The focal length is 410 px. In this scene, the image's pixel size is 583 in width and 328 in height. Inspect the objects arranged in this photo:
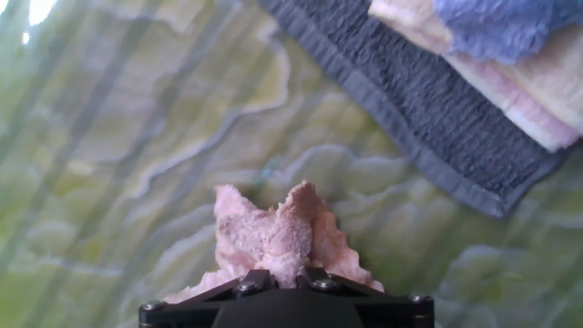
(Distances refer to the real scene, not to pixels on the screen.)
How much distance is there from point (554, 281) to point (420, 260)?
86mm

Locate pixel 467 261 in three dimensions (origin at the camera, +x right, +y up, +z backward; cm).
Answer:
(11.2, -6.5, -26.8)

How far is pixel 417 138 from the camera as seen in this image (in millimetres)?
255

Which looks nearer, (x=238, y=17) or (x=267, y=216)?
(x=267, y=216)

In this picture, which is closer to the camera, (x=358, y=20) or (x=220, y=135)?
(x=358, y=20)

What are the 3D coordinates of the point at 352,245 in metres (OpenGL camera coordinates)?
(0.039, -0.056, -0.272)

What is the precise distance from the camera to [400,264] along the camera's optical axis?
0.272 meters

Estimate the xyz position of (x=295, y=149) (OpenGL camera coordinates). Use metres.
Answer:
(0.001, 0.007, -0.268)

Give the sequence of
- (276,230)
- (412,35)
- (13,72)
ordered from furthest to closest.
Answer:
1. (13,72)
2. (412,35)
3. (276,230)

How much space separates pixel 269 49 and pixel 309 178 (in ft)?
0.283

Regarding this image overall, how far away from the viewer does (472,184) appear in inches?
10.04

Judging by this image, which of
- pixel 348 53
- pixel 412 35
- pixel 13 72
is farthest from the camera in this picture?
pixel 13 72

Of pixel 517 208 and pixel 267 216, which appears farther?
pixel 517 208

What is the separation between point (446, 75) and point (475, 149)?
0.159ft

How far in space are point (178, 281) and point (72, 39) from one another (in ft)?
0.577

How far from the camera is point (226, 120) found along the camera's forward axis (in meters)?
0.269

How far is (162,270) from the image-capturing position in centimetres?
28.5

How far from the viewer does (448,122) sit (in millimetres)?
251

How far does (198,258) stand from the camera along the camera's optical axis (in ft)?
0.925

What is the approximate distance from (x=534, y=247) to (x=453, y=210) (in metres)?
0.056

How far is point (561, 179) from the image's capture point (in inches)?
10.13

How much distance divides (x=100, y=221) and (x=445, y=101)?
24.1cm

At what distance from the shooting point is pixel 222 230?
0.206 meters
